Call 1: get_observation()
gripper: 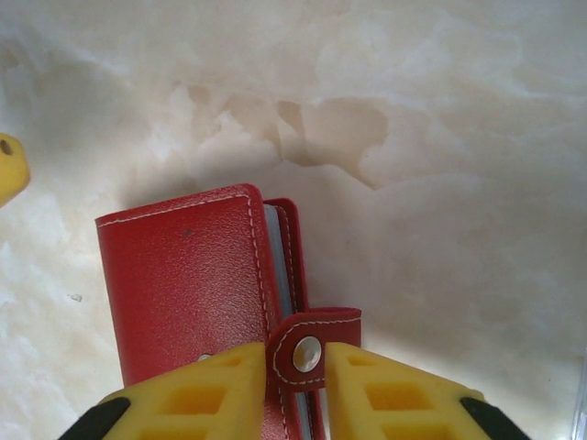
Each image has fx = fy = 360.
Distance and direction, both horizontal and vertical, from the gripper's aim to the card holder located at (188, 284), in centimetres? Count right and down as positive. (-3.3, -0.7)
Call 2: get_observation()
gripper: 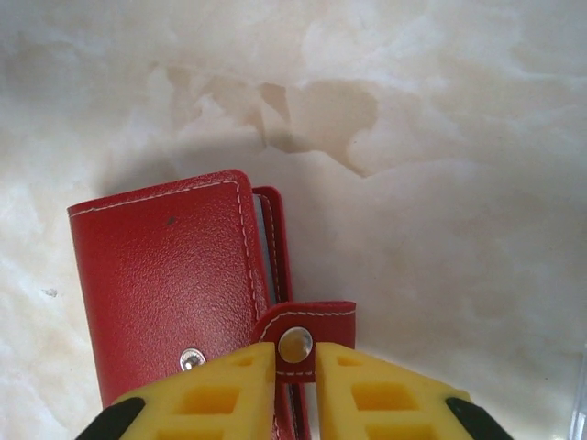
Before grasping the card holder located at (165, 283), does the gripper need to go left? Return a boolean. True
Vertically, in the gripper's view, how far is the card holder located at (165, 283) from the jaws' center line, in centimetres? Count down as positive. -1.0
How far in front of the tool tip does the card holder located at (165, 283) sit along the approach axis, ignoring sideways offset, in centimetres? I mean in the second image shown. 2.0
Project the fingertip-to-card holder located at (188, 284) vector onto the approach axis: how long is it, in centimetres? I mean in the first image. 2.4
